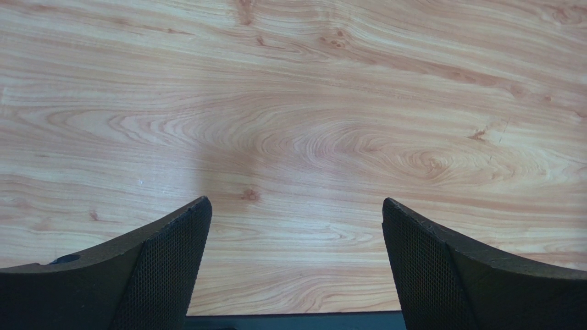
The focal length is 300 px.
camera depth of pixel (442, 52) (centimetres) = 31.7
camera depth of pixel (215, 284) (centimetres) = 27.6
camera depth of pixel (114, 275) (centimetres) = 7.2
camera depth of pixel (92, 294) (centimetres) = 6.4
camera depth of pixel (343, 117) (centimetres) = 29.5
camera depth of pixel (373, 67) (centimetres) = 29.9
